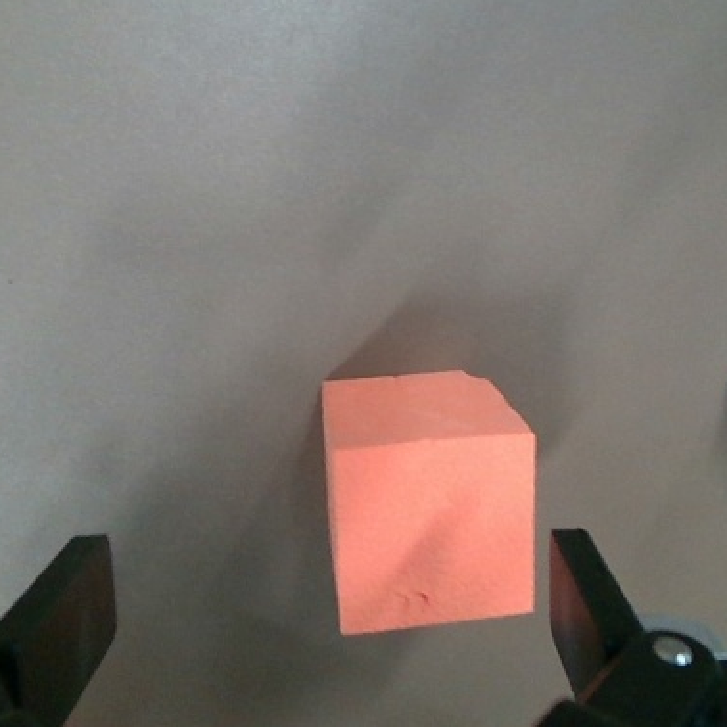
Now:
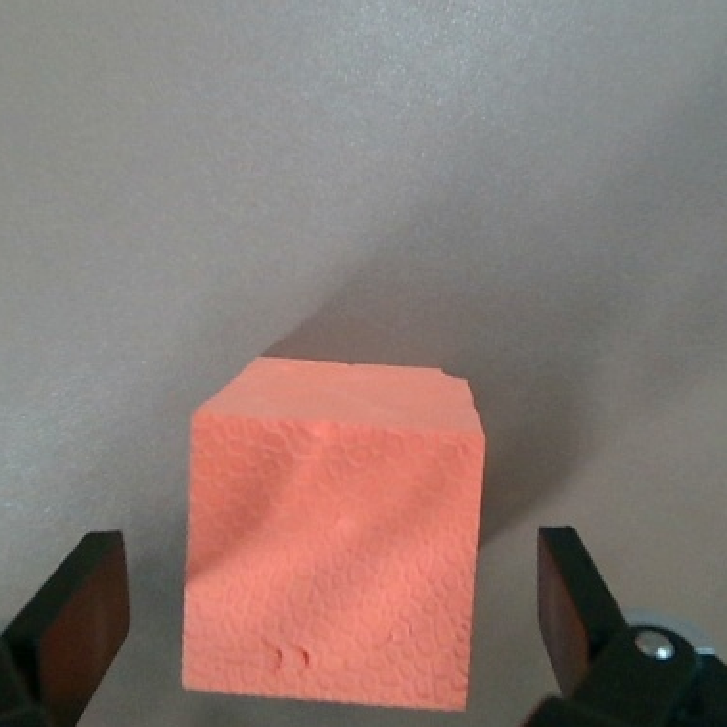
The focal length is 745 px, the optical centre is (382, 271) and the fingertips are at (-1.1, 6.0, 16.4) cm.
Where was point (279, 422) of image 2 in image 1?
[392, 445]
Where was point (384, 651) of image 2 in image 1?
[478, 584]
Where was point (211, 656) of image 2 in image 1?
[359, 610]
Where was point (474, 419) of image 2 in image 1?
[519, 419]
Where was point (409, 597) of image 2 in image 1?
[492, 547]
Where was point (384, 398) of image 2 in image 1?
[445, 408]
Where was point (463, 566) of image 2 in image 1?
[526, 521]
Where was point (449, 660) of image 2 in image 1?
[521, 582]
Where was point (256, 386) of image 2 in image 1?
[351, 413]
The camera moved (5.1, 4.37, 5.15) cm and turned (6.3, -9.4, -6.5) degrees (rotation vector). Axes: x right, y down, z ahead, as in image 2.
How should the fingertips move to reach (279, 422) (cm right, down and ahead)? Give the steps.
In image 1: (392, 445)
Lens distortion: small
With the camera's turn undone = (392, 445) rotated by (-6.3, 9.4, 6.5) degrees = (492, 544)
Disparity in x = 492 - 279 = 213 px
Pixels from centre = 492 - 382 = 110 px
Depth = (focal length * move right - pixels from centre * move ahead) / disparity = (745 * 5.1 - 110 * 5.15) / 213 = (3799.5 - 566.5) / 213 = 3233 / 213 = 15.2 cm
Right of the camera = (x - centre x) * depth / focal length = (279 - 382) * 15.2 / 745 = -2.1 cm
Down from the camera = (y - centre y) * depth / focal length = (422 - 271) * 15.2 / 745 = 3.1 cm
From the fingertips = (right, down, depth) - fingertips = (-2.1, 3.1, 15.2) - (-1.1, 6.0, 16.4) = (-1.0, -2.9, -1.2) cm
Between the fingers? no
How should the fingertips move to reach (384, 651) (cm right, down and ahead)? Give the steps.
In image 1: (478, 584)
Lens distortion: small
With the camera's turn undone = (478, 584) rotated by (-6.3, 9.4, 6.5) degrees = (570, 715)
Disparity in x = 570 - 384 = 186 px
Pixels from centre = 570 - 382 = 188 px
Depth = (focal length * move right - pixels from centre * move ahead) / disparity = (745 * 5.1 - 188 * 5.15) / 186 = (3799.5 - 968.2) / 186 = 2831.3 / 186 = 15.2 cm
Right of the camera = (x - centre x) * depth / focal length = (384 - 382) * 15.2 / 745 = 0.0 cm
Down from the camera = (y - centre y) * depth / focal length = (651 - 271) * 15.2 / 745 = 7.8 cm
From the fingertips = (right, down, depth) - fingertips = (0.0, 7.8, 15.2) - (-1.1, 6.0, 16.4) = (1.1, 1.8, -1.2) cm
Between the fingers? maybe
